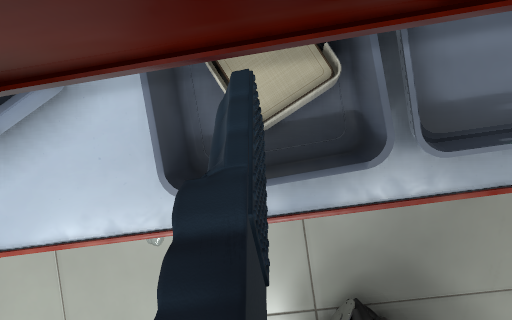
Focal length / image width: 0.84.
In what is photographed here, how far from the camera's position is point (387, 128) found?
0.33 meters

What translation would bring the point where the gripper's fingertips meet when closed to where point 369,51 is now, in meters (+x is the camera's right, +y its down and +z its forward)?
(0.086, -0.057, 0.133)

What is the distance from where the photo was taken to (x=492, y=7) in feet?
0.27

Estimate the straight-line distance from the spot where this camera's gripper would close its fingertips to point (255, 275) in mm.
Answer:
100

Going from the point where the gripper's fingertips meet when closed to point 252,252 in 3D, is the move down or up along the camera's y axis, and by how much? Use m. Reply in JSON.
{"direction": "down", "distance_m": 0.053}

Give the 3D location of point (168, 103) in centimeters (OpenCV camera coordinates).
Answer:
(-7.6, -4.9, 37.8)

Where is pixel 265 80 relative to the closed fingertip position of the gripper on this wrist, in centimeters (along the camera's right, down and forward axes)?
(0.6, -4.1, 16.7)

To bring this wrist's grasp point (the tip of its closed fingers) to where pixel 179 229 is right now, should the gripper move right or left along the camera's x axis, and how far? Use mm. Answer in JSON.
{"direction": "left", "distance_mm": 23}

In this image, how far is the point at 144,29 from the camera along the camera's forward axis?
0.240 ft

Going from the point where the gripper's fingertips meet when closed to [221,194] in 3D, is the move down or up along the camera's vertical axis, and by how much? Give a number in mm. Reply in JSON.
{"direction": "down", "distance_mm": 37}

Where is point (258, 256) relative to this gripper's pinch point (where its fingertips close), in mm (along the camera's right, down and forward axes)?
(-1, 56, -70)

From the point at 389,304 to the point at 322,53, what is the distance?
77.6 cm

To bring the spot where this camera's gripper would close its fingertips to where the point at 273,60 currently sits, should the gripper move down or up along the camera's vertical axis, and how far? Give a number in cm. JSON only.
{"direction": "up", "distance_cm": 5.7}

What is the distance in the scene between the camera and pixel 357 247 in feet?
3.21

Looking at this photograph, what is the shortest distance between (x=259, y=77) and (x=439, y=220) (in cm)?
74.3

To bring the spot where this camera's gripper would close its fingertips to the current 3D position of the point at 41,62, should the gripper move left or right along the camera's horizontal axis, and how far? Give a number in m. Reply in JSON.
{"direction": "left", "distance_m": 0.043}

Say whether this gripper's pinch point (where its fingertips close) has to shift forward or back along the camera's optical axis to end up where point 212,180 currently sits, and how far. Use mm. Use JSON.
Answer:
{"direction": "back", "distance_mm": 69}

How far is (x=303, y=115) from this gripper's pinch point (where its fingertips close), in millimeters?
198

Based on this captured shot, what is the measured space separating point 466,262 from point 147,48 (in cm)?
102.6

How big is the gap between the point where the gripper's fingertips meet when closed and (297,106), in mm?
171
